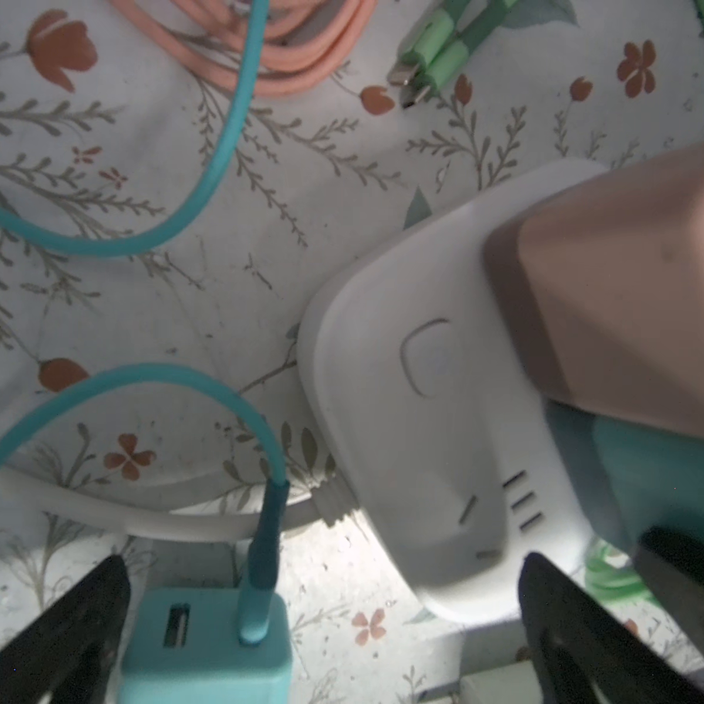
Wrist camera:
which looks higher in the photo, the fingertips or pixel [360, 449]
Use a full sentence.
Pixel [360, 449] is higher in the photo.
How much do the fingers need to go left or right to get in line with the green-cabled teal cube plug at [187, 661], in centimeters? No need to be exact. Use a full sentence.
Compared with the fingertips, the green-cabled teal cube plug at [187, 661] sits off to the side by 3 centimeters left.
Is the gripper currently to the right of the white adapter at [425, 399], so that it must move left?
no
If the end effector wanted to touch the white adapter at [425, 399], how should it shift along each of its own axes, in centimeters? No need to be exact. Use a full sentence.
In the end effector's frame, the offset from the fingertips to the white adapter at [425, 399] is 3 centimeters right, 4 centimeters up and 2 centimeters forward.
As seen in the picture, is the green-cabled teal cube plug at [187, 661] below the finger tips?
Yes.
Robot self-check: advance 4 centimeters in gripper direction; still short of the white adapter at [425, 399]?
no
